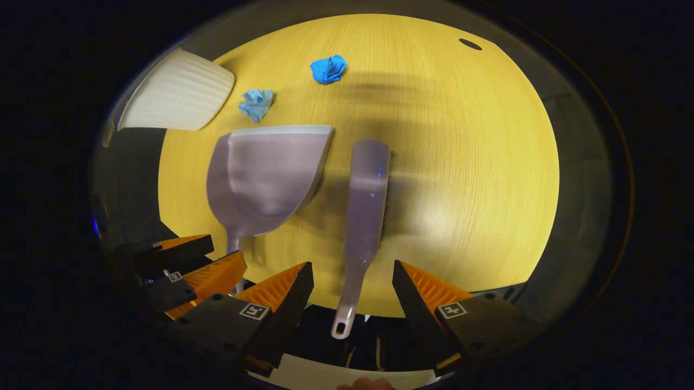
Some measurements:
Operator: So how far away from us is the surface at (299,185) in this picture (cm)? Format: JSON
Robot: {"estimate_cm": 25.6}
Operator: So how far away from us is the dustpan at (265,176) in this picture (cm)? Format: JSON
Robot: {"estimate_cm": 26.5}
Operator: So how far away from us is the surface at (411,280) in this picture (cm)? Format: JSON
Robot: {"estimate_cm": 11.4}
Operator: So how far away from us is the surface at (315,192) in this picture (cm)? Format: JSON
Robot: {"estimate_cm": 25.8}
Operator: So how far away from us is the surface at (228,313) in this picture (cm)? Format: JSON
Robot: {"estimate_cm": 6.3}
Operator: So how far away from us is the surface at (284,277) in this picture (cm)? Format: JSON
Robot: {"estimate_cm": 12.0}
